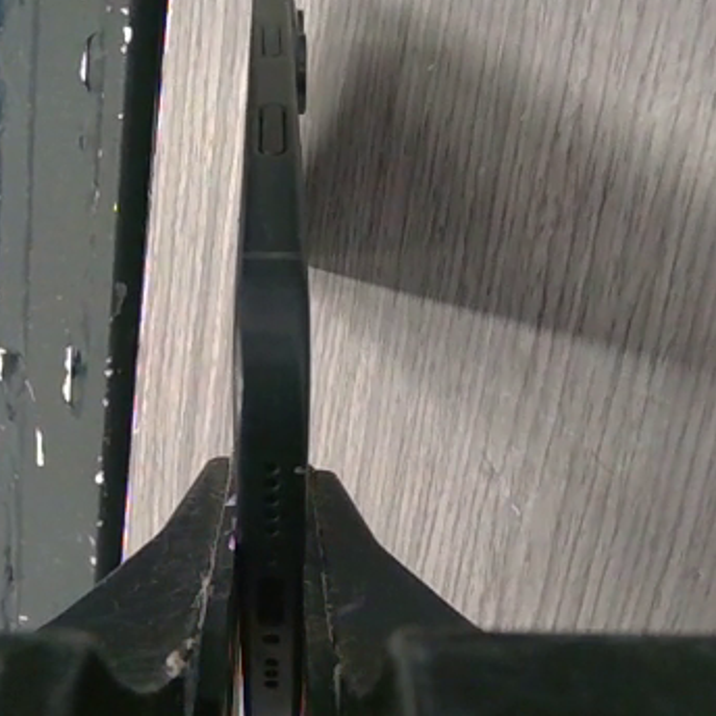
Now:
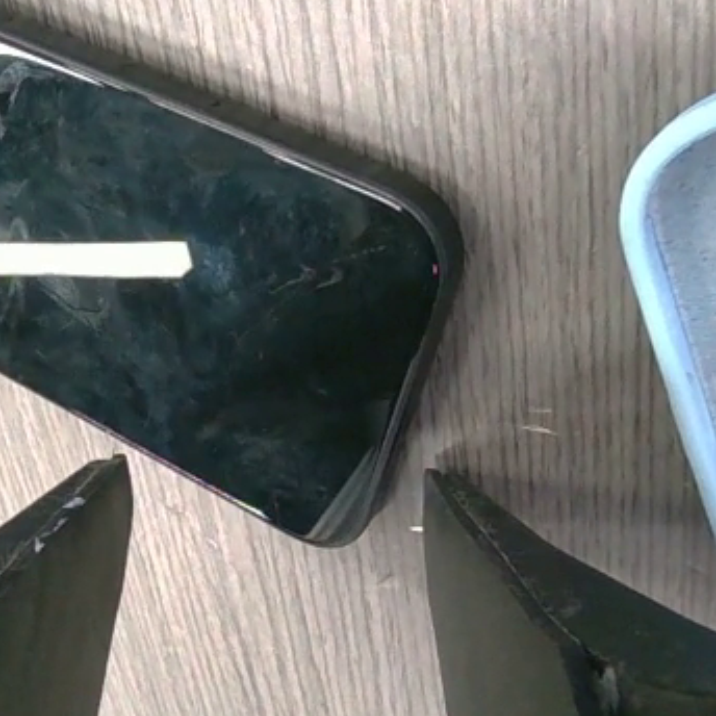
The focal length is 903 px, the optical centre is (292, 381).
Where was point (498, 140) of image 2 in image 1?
out of view
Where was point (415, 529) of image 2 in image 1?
out of view
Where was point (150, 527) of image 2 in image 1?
[452, 485]
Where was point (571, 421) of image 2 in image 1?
out of view
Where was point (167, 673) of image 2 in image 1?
hidden
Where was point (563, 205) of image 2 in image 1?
out of view
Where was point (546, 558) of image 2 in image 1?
on the gripper
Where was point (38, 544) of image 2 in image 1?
on the gripper
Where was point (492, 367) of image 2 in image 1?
out of view
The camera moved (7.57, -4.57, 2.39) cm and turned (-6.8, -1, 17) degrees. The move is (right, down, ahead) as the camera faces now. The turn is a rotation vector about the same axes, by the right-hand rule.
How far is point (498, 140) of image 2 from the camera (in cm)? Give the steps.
Match in image 1: out of view, so can't triangulate
Estimated depth ≈ 11.9 cm
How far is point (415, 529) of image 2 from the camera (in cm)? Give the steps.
Match in image 1: out of view, so can't triangulate
Estimated depth ≈ 15.9 cm
